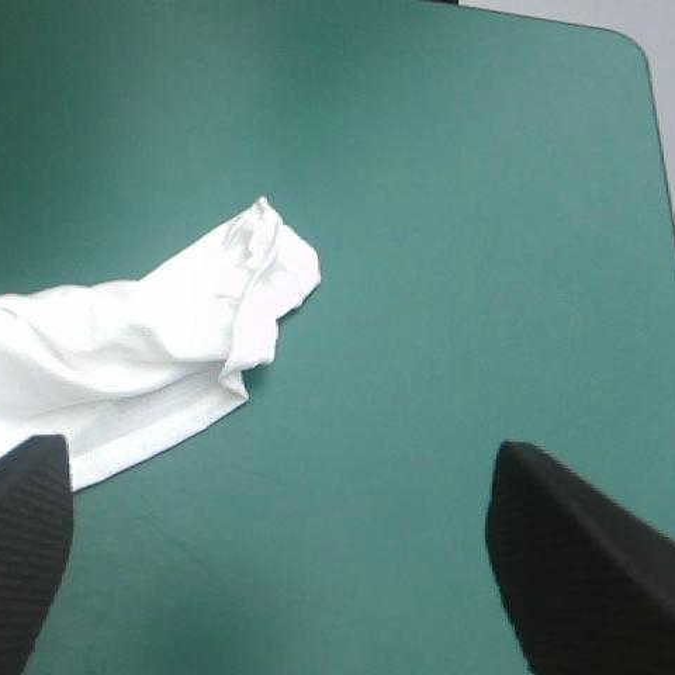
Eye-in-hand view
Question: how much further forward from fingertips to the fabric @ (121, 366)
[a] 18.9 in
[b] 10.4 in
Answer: [b]

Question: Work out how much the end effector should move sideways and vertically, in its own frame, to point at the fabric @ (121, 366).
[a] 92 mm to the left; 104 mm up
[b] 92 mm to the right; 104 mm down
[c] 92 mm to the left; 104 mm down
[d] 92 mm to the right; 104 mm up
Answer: [c]

